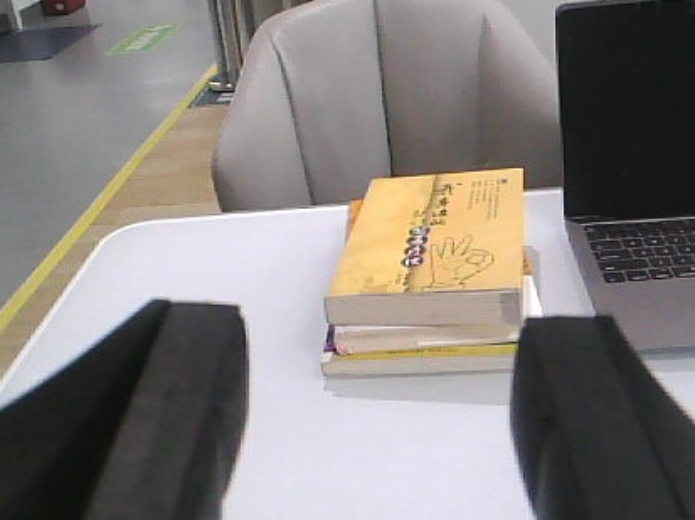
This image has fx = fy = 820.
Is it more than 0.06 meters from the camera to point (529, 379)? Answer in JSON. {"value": true}
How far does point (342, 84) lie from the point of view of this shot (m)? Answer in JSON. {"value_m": 1.125}
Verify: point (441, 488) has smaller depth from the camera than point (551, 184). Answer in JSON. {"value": true}
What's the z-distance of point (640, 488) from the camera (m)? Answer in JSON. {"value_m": 0.080}
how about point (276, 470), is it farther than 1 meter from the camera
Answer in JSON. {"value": false}
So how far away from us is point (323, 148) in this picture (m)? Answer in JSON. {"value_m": 1.134}
